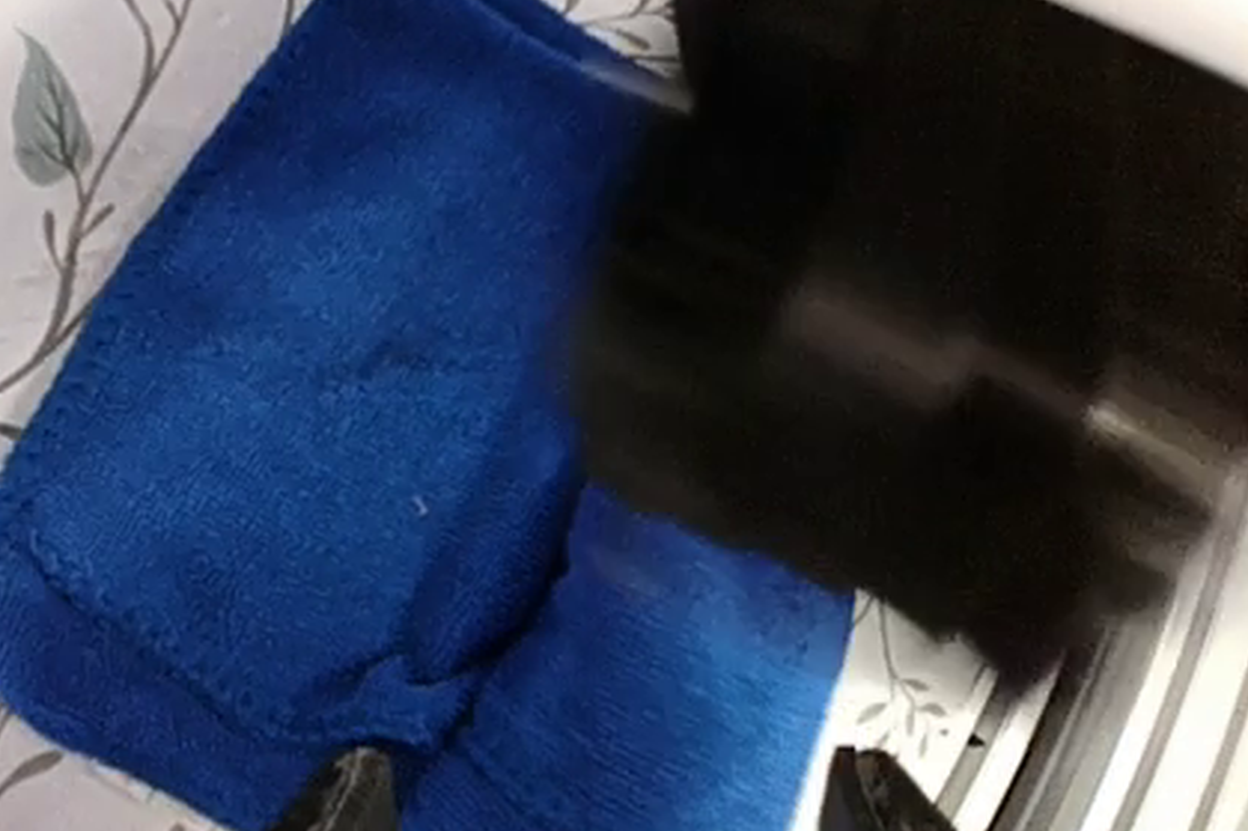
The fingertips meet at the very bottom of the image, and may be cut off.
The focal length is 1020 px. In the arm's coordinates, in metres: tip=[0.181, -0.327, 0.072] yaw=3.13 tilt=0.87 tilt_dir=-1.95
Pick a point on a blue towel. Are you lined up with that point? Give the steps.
Blue towel: at (290, 528)
Going straight down, the gripper lands at: (508, 758)
Error right in the picture: about -0.027 m
Error up in the picture: about 0.032 m
Picture right, in the arm's axes = (cos(yaw), sin(yaw)) = (cos(3.13), sin(3.13)) = (-1.000, 0.012)
Picture up, in the arm's axes = (-sin(yaw), cos(yaw)) = (-0.012, -1.000)
Move = error right * picture right + error up * picture up = -0.027 * (-1.000, 0.012) + 0.032 * (-0.012, -1.000) = (0.027, -0.032) m
New position = tip + move = (0.181, -0.327) + (0.027, -0.032) = (0.208, -0.359) m
Distance to move = sqrt(0.027^2 + (-0.032)^2) = 0.042 m
Lined up (within 0.02 m)? 0.042 >= 0.02, so no
